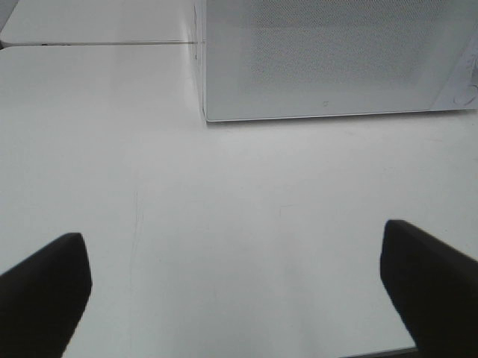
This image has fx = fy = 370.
Question: distance from fingertips to the microwave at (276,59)? No need to be exact. Say it as you would aloud.
Answer: thirty-eight centimetres

